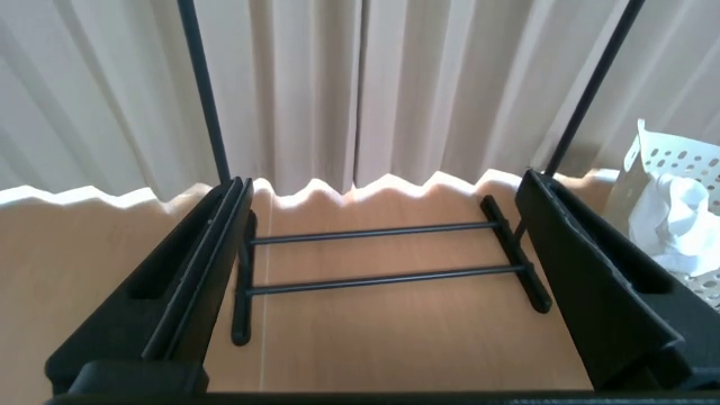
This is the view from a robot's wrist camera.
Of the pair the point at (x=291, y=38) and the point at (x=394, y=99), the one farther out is the point at (x=394, y=99).
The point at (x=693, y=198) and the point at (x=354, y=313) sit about 80 centimetres from each other.
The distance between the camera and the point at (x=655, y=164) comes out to 101 centimetres.
